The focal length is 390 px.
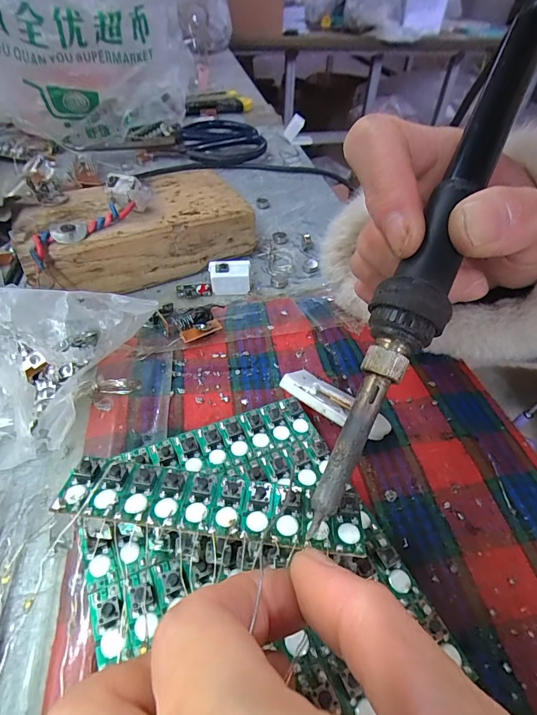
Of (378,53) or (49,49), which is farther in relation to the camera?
(378,53)

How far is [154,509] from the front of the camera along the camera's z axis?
0.12 metres

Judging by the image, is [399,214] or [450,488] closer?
[399,214]

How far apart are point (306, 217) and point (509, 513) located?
0.27 m

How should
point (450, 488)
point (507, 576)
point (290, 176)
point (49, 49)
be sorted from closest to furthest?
point (507, 576), point (450, 488), point (49, 49), point (290, 176)

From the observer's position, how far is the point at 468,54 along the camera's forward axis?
148.4 centimetres

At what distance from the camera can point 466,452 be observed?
0.17m

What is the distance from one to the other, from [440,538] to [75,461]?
152 mm

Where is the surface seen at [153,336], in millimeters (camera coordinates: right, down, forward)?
(-65, -12, 220)

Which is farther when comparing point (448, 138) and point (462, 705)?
point (448, 138)

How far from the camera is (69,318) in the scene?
0.17 meters

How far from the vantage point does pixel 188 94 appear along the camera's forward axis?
1.710ft

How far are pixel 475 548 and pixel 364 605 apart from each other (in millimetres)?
89

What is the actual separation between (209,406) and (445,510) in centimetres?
11.1

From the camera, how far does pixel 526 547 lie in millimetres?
147

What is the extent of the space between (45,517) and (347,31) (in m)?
1.77

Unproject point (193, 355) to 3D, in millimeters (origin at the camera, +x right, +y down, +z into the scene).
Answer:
(-41, -1, 210)

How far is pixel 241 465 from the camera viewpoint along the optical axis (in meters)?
0.15

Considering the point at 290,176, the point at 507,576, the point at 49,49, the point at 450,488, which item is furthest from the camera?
the point at 290,176

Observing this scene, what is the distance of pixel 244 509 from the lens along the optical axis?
0.12 metres

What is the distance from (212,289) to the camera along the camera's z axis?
0.25 m

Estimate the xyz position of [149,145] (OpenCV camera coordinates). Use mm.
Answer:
(-124, -221, 408)

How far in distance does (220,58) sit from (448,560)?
3.212ft
